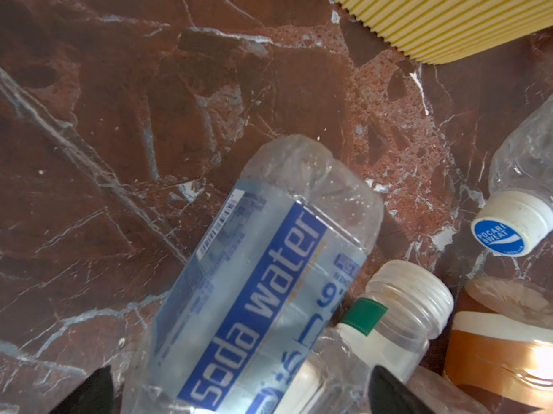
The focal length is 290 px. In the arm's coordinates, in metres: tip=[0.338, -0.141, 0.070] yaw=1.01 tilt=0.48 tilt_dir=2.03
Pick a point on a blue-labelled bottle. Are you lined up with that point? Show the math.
Blue-labelled bottle: pixel (285, 246)
Going straight down, the gripper lands at: (233, 375)
Error right in the image ≈ 0.018 m
Error up in the image ≈ 0.043 m
Image right, in the arm's axes = (cos(yaw), sin(yaw)) = (cos(1.01), sin(1.01)) = (0.532, 0.847)
Image up, in the arm's axes = (-sin(yaw), cos(yaw)) = (-0.847, 0.532)
Move = error right × image right + error up × image up = 0.018 × (0.532, 0.847) + 0.043 × (-0.847, 0.532) = (-0.027, 0.038) m
Target = tip + move = (0.338, -0.141) + (-0.027, 0.038) = (0.311, -0.103) m
Distance to move = √((-0.027)² + 0.038²) = 0.047 m
Lined up (within 0.02 m)? 0.047 ≥ 0.02, so no
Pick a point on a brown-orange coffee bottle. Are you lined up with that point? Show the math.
Brown-orange coffee bottle: pixel (524, 337)
Going straight down, the gripper lands at: (233, 375)
Error right in the image ≈ 0.155 m
Error up in the image ≈ -0.006 m (as if seen from straight overhead; perspective puts the point's pixel above the landing spot)
Image right, in the arm's axes = (cos(yaw), sin(yaw)) = (cos(1.01), sin(1.01)) = (0.532, 0.847)
Image up, in the arm's axes = (-sin(yaw), cos(yaw)) = (-0.847, 0.532)
Move = error right × image right + error up × image up = 0.155 × (0.532, 0.847) + (-0.006) × (-0.847, 0.532) = (0.088, 0.128) m
Target = tip + move = (0.338, -0.141) + (0.088, 0.128) = (0.426, -0.013) m
Distance to move = √(0.088² + 0.128²) = 0.155 m
Lined up (within 0.02 m)? 0.155 ≥ 0.02, so no
